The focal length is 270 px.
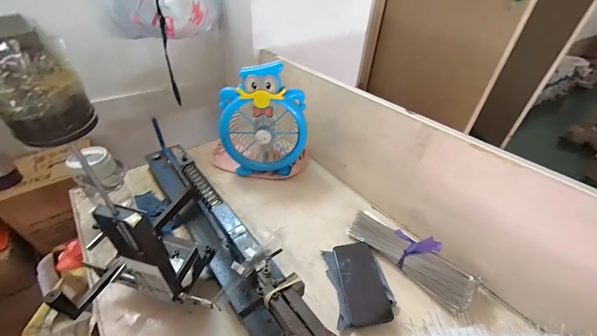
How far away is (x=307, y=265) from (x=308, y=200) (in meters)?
0.191

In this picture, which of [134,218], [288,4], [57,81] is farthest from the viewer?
[288,4]

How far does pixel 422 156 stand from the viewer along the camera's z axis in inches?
21.81

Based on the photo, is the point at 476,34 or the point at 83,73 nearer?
the point at 83,73

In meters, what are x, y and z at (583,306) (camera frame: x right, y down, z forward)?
(0.440, 0.214, 0.417)

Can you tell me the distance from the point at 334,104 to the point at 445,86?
851 millimetres

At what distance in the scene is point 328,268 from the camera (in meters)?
0.562

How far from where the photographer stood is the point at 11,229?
864 mm

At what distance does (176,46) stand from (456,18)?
1.150 metres

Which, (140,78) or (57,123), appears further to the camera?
(140,78)

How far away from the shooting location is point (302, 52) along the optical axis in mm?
1001

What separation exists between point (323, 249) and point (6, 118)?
0.530 m

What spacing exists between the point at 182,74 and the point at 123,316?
3.197ft

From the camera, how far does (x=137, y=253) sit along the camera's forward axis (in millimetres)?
376

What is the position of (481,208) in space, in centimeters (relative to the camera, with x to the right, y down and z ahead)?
(33.7, 7.4, 49.5)

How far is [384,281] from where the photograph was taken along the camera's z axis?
21.16 inches

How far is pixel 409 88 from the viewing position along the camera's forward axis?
144.1 centimetres

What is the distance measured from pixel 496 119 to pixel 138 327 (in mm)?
2689

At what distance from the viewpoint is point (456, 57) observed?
3.825 feet

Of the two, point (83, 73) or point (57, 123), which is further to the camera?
point (83, 73)

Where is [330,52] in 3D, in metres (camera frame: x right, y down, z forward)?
(0.126, -0.459, 1.067)

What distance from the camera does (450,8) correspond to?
3.731 feet

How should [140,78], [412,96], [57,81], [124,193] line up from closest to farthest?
[57,81], [124,193], [140,78], [412,96]
